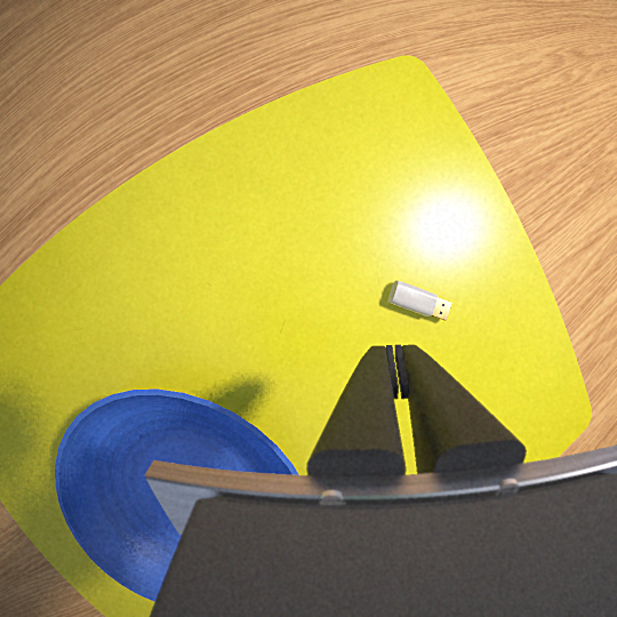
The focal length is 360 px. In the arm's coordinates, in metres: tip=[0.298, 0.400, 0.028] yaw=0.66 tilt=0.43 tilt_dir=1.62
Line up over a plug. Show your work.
Plug: at (418, 301)
Spot straight below the gripper: (348, 332)
Gap right in the image ≈ 0.042 m
Gap up in the image ≈ 0.018 m
Image right, in the arm's axes = (cos(yaw), sin(yaw)) = (cos(0.66), sin(0.66)) = (0.790, 0.613)
Image up, in the arm's axes = (-sin(yaw), cos(yaw)) = (-0.613, 0.790)
Move = gap right × image right + gap up × image up = 0.042 × (0.790, 0.613) + 0.018 × (-0.613, 0.790) = (0.022, 0.040) m
Target = tip + move = (0.298, 0.400) + (0.022, 0.040) = (0.320, 0.440) m
Distance to move = √(0.022² + 0.040²) = 0.046 m
Already lined up (within 0.02 m)? 0.046 ≥ 0.02, so no
